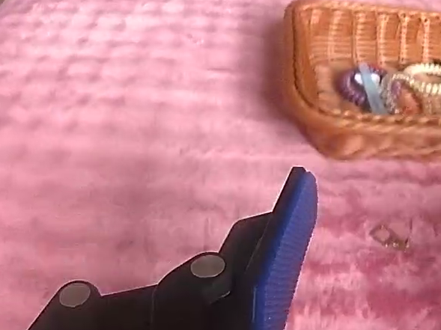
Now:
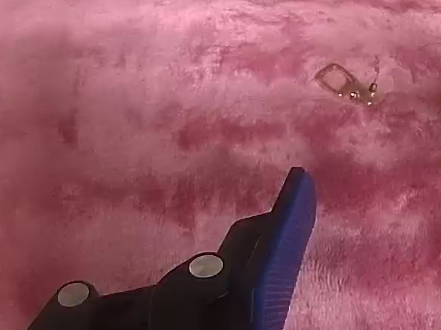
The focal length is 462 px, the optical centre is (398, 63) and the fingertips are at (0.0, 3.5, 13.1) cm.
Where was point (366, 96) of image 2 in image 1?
[403, 246]
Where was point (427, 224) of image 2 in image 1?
[438, 326]
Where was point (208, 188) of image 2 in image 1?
[302, 303]
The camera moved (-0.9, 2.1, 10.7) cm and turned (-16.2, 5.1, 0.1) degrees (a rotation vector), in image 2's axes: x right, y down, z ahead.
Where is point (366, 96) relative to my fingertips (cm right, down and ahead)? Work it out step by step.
In image 1: (403, 246)
Lens distortion: too large to triangulate
Depth by eye ≈ 20.0 cm
Right of the camera = (x - centre x) × depth / focal length = (366 - 398) × 20.0 / 462 = -1.4 cm
Down from the camera = (y - centre y) × depth / focal length = (96 - 63) × 20.0 / 462 = 1.4 cm
Offset = (right, down, depth) - fingertips = (-1.4, 1.4, 20.0) - (0.0, 3.5, 13.1) = (-1.4, -2.1, 6.9) cm
Is that point where the fingertips would close? no
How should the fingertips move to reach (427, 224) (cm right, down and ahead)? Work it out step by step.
In image 1: (438, 326)
Lens distortion: too large to triangulate
Depth by eye ≈ 16.2 cm
Right of the camera ≈ 1.1 cm
Down from the camera ≈ 5.9 cm
Offset = (right, down, depth) - fingertips = (1.1, 5.9, 16.2) - (0.0, 3.5, 13.1) = (1.1, 2.4, 3.1) cm
Is that point where the fingertips would close? no
